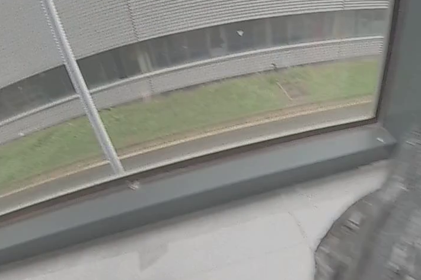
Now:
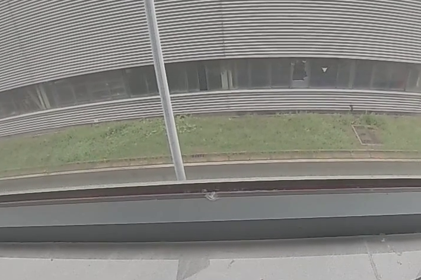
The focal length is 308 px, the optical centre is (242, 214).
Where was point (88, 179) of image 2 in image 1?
[22, 196]
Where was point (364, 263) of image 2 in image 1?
[286, 213]
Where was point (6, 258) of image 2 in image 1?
out of view
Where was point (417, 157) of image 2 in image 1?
[320, 108]
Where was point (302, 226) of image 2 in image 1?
[223, 193]
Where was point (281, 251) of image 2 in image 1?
[210, 220]
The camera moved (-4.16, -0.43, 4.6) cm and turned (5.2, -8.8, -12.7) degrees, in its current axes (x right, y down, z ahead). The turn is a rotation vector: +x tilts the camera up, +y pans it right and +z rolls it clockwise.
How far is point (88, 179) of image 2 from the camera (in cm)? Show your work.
In image 1: (22, 196)
Lens distortion: too large to triangulate
Depth by eye ≈ 51.7 cm
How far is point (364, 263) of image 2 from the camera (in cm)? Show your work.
In image 1: (286, 213)
Lens distortion: too large to triangulate
Depth by eye ≈ 44.7 cm
